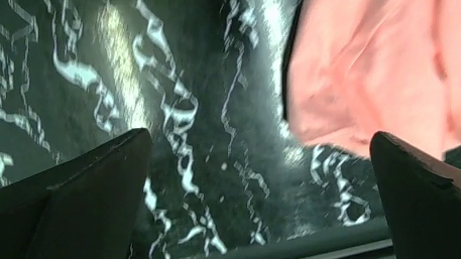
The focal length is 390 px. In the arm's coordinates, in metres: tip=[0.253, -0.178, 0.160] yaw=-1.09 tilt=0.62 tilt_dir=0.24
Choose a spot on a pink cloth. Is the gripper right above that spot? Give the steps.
Pink cloth: pixel (442, 37)
Spot straight below the gripper: (228, 65)
Gap right in the image ≈ 0.144 m
Gap up in the image ≈ 0.025 m
Image right, in the arm's axes = (cos(yaw), sin(yaw)) = (cos(-1.09), sin(-1.09)) = (0.462, -0.887)
Image up, in the arm's axes = (-sin(yaw), cos(yaw)) = (0.887, 0.462)
Move = gap right · image right + gap up · image up = 0.144 · (0.462, -0.887) + 0.025 · (0.887, 0.462) = (0.089, -0.116) m
Goal = tip + move = (0.253, -0.178) + (0.089, -0.116) = (0.342, -0.294) m
Length of the move = √(0.089² + (-0.116)²) = 0.146 m
Lined up (within 0.02 m)? 0.146 ≥ 0.02, so no
